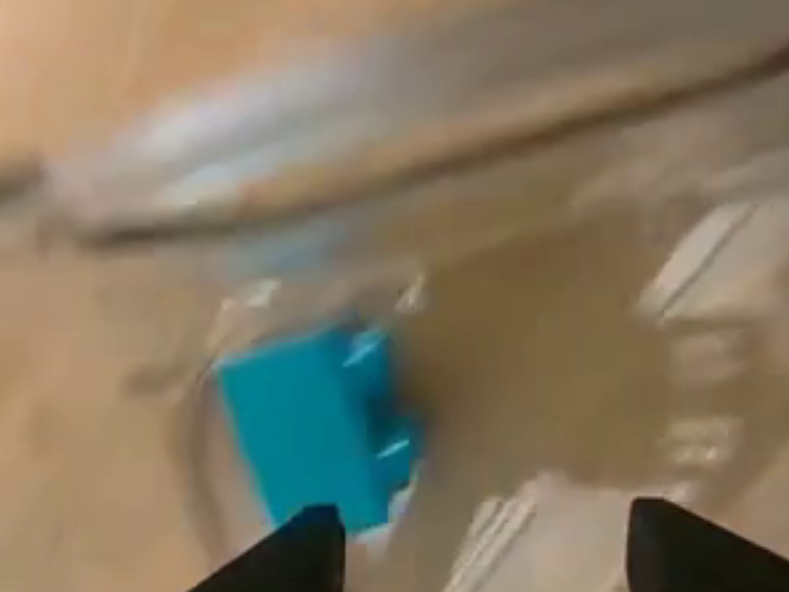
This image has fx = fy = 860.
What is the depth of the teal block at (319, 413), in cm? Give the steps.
True size ≈ 3.6 cm
Edge pixels: (294, 334), (358, 532)
Size in the image = √((358 - 294)² + (532 - 334)²) = 208 px
Depth = focal length · true size / size in the image = 860 · 3.6 / 208 = 14.9 cm
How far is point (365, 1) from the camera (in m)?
0.156
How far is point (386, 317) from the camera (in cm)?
16.5
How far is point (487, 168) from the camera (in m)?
0.160
